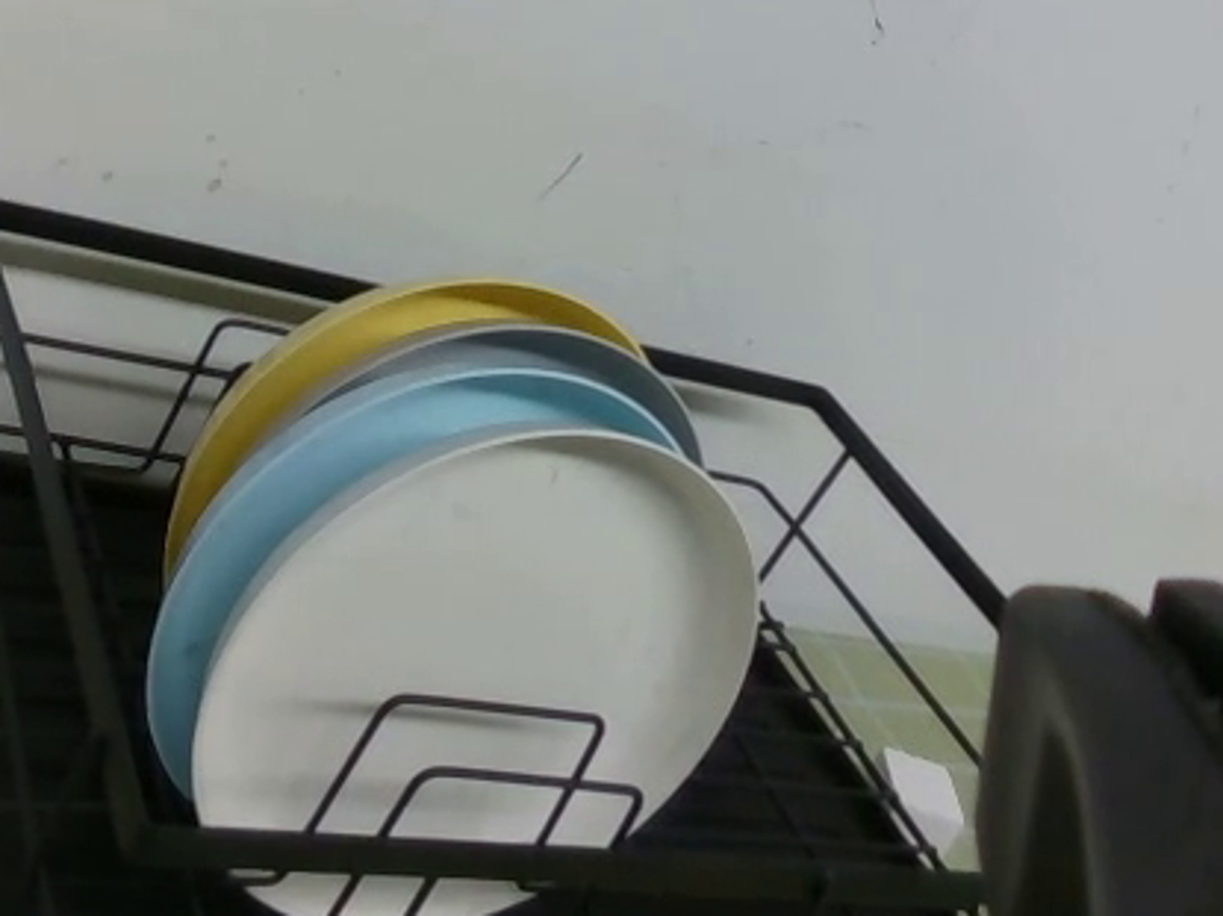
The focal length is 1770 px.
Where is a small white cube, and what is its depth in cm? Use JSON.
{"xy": [926, 787], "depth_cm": 85.4}
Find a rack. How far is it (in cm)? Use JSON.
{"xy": [1, 537], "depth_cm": 68.9}
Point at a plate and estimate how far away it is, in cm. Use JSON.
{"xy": [520, 566], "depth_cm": 59.9}
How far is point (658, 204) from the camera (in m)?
0.801
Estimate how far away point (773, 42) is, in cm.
76.5
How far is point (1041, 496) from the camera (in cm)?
100.4
